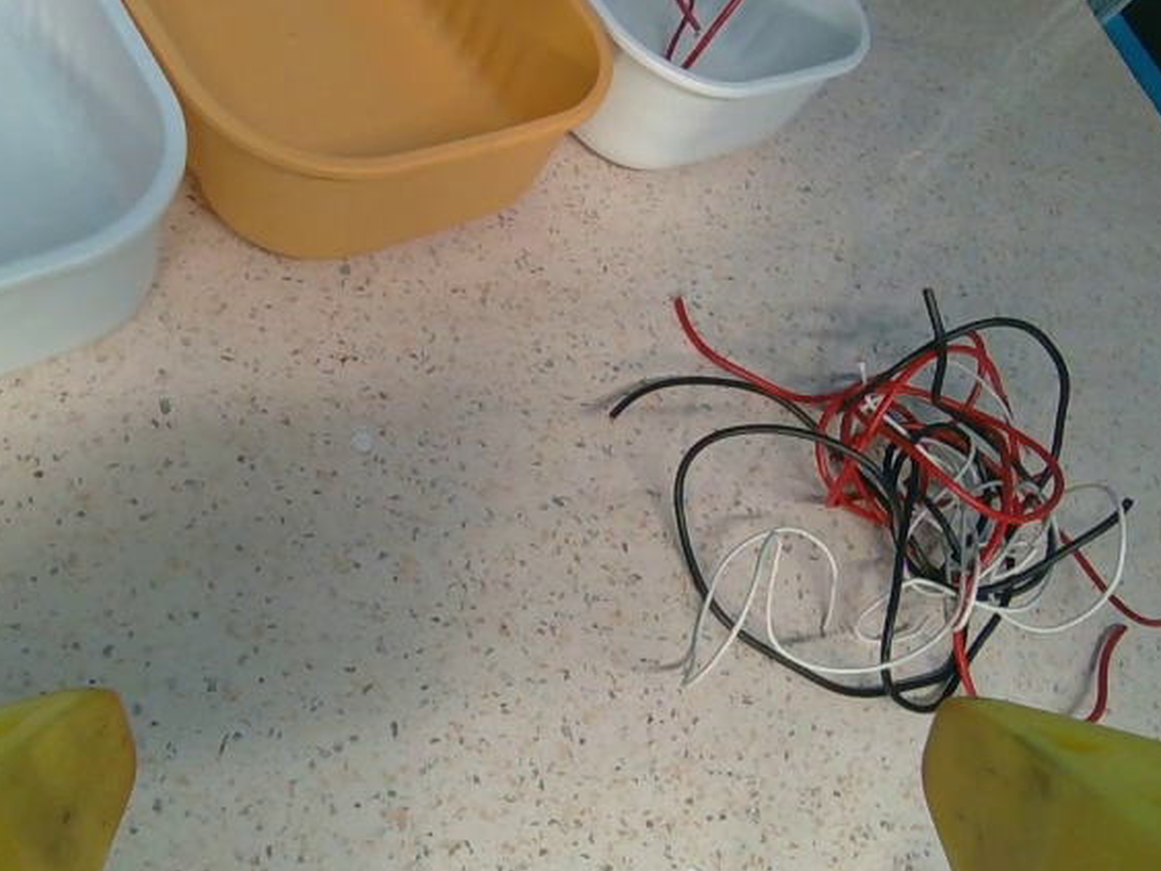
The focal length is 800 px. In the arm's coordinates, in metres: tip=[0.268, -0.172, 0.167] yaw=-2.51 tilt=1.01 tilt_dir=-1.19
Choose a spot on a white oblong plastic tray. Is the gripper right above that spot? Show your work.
White oblong plastic tray: at (23, 126)
Spot straight below the gripper: (326, 812)
Gap right in the picture: about -0.132 m
Gap up in the picture: about 0.213 m
Picture right, in the arm's axes = (cos(yaw), sin(yaw)) = (cos(-2.51), sin(-2.51)) = (-0.807, -0.590)
Picture up, in the arm's axes = (-sin(yaw), cos(yaw)) = (0.590, -0.807)
Move = gap right * picture right + gap up * picture up = -0.132 * (-0.807, -0.590) + 0.213 * (0.590, -0.807) = (0.232, -0.094) m
Goal = tip + move = (0.268, -0.172) + (0.232, -0.094) = (0.500, -0.266) m
Length of the move = sqrt(0.232^2 + (-0.094)^2) = 0.250 m
Lined up (within 0.02 m)? 0.250 >= 0.02, so no
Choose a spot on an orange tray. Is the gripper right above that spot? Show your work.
Orange tray: at (379, 95)
Spot straight below the gripper: (326, 812)
Gap right in the picture: about -0.012 m (measured in the arm's xy plane; from this camera angle, the point appears right of the landing spot)
Gap up in the picture: about 0.276 m
Picture right, in the arm's axes = (cos(yaw), sin(yaw)) = (cos(-2.51), sin(-2.51)) = (-0.807, -0.590)
Picture up, in the arm's axes = (-sin(yaw), cos(yaw)) = (0.590, -0.807)
Move = gap right * picture right + gap up * picture up = -0.012 * (-0.807, -0.590) + 0.276 * (0.590, -0.807) = (0.173, -0.216) m
Goal = tip + move = (0.268, -0.172) + (0.173, -0.216) = (0.441, -0.388) m
Length of the move = sqrt(0.173^2 + (-0.216)^2) = 0.277 m
Lined up (within 0.02 m)? 0.277 >= 0.02, so no
